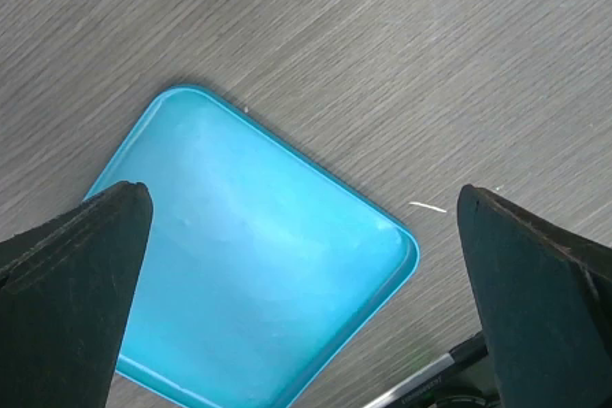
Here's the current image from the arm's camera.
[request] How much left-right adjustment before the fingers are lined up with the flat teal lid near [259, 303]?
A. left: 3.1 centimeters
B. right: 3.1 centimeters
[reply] A. left: 3.1 centimeters
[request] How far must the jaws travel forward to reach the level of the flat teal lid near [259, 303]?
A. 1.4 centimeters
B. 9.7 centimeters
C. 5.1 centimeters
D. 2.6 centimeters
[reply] C. 5.1 centimeters
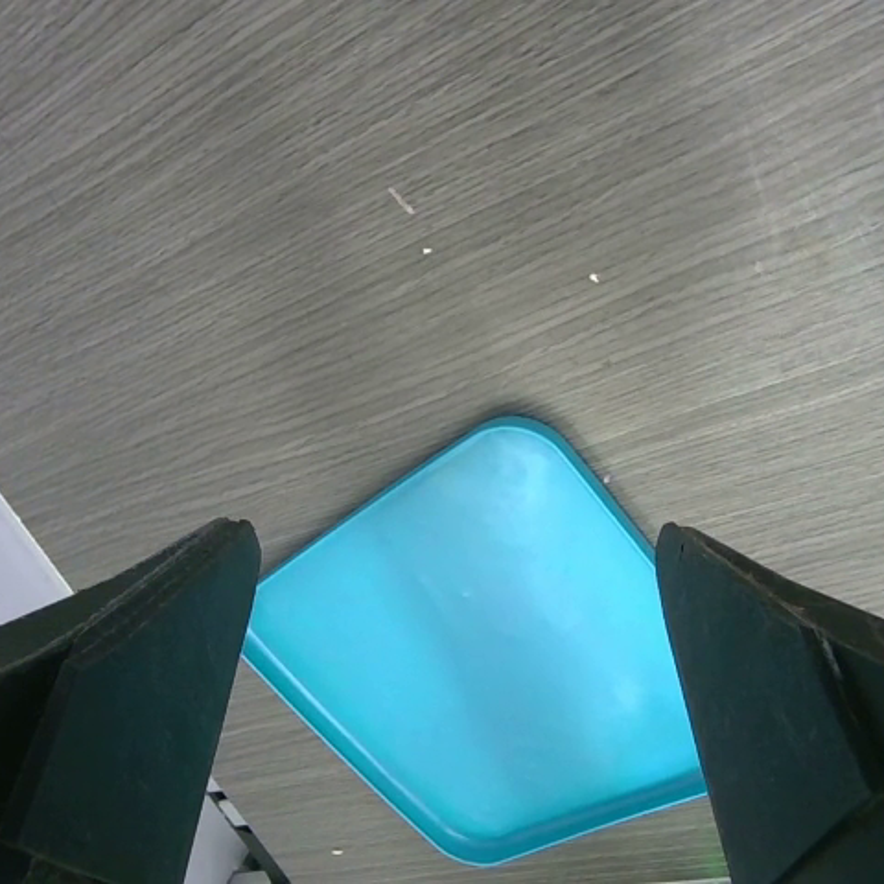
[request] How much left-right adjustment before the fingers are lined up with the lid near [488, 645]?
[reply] right: 1.1 centimeters
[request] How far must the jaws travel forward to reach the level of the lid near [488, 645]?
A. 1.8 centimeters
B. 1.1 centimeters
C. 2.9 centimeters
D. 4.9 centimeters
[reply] D. 4.9 centimeters
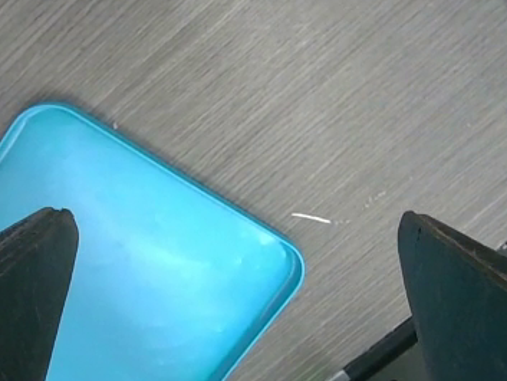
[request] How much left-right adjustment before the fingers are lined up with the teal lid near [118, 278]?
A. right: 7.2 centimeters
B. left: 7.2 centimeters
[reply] B. left: 7.2 centimeters
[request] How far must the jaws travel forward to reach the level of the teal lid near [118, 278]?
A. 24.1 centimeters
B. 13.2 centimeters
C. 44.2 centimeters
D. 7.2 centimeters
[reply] D. 7.2 centimeters
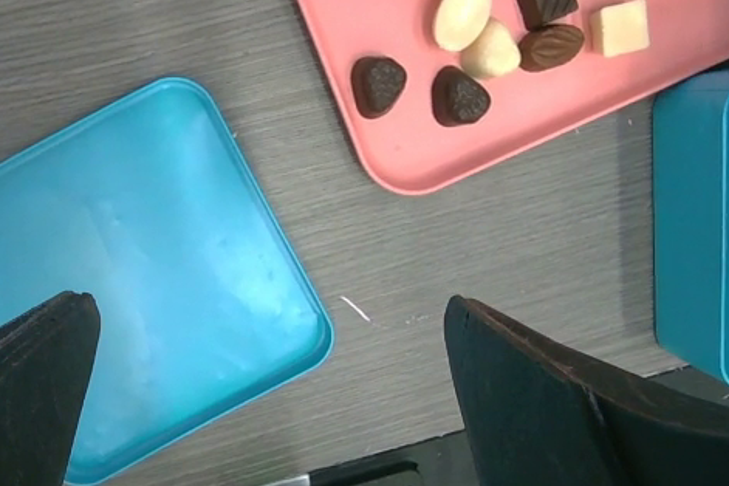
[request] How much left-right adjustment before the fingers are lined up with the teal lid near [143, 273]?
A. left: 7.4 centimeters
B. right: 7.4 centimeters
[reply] A. left: 7.4 centimeters
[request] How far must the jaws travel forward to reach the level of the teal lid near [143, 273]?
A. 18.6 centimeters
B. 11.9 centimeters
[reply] B. 11.9 centimeters
